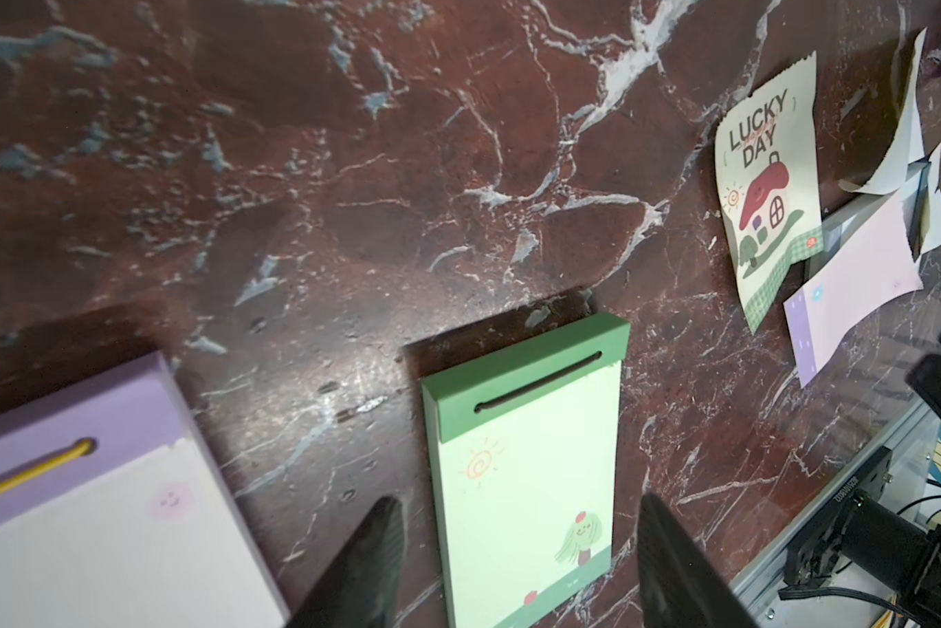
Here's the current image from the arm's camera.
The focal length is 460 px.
For alignment with the green binding strip near (484, 387), what lateral step should the arm take?
Answer: Left 0.012m
Is the green binding strip near (484, 387) still farther away than 0.03m along the line the tool tip is pointing?
1. Yes
2. No
Answer: 1
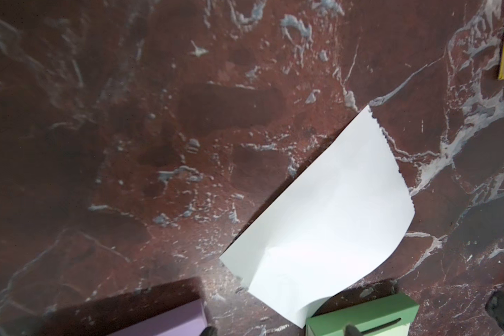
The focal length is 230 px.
For alignment with the green binding strip near (381, 314), what lateral step should the arm take?
1. right 0.077m
2. left 0.077m
Answer: 1
Is the green binding strip near (381, 314) still farther away than 0.12m along the line the tool tip is pointing?
1. No
2. Yes
Answer: 1
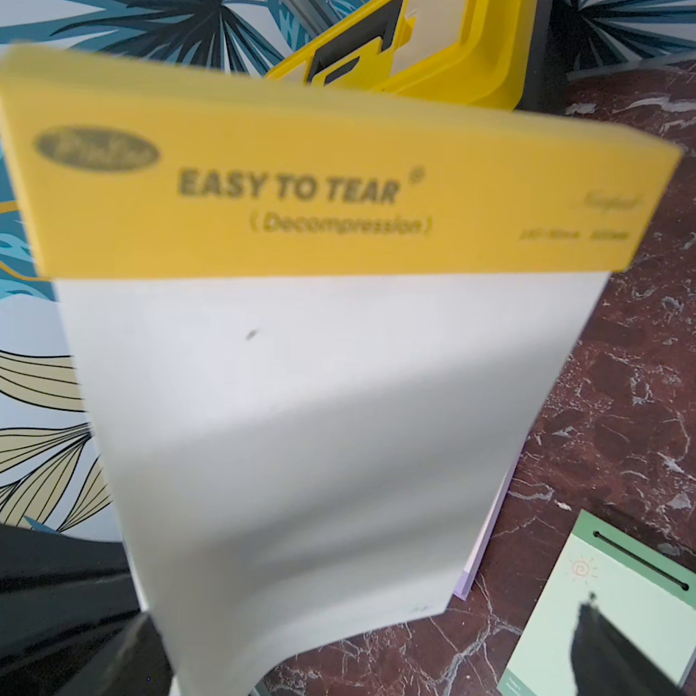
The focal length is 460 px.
For alignment with the yellow back cover near (183, 172), what lateral step should the arm take?
1. right 0.022m
2. left 0.022m
Answer: 2
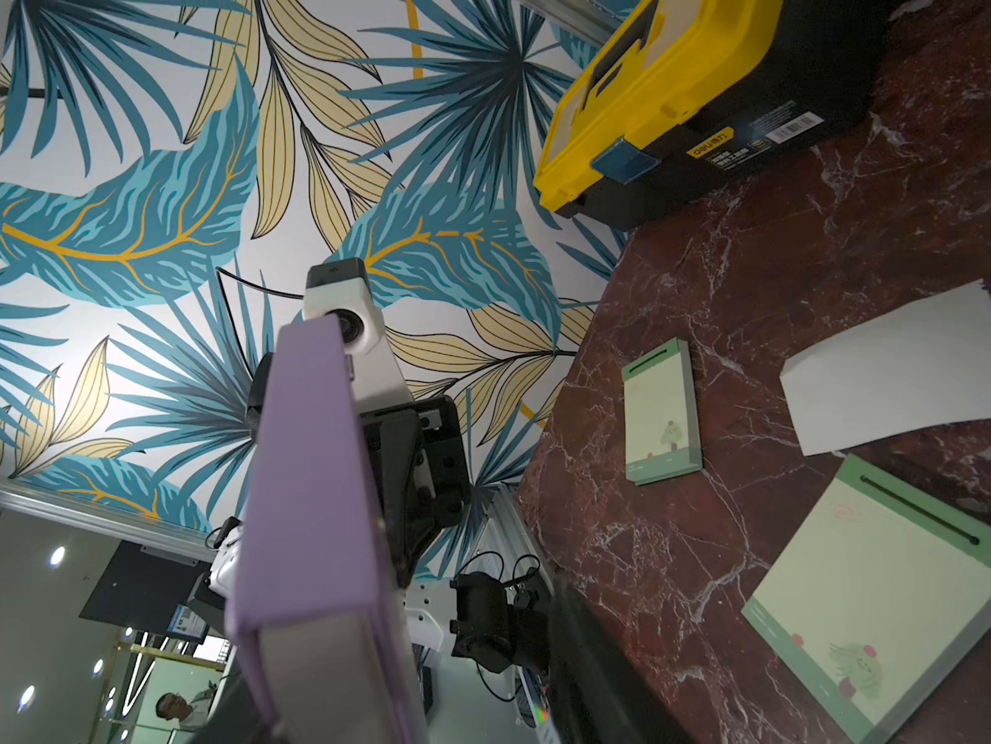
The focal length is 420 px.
For alignment with the green binding strip near (877, 487), what lateral step should the arm take?
1. left 0.296m
2. right 0.296m
Answer: 2
